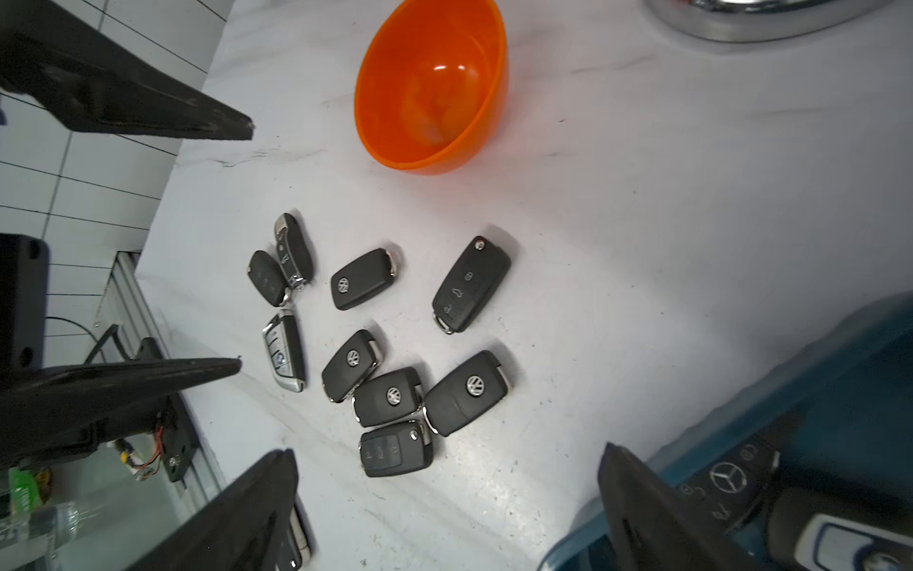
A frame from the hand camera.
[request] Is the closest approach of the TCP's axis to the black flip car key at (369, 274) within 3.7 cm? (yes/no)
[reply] No
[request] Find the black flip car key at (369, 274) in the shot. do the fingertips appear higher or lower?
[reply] Lower
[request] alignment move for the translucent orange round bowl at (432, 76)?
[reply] Left: 1.1 cm, up: 11.2 cm
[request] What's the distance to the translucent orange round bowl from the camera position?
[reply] 24.4 cm
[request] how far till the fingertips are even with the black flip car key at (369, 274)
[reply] 18.2 cm
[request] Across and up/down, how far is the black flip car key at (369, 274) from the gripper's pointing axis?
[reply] Left: 6.5 cm, down: 2.5 cm
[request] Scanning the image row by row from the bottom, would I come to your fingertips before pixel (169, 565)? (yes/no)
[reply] No
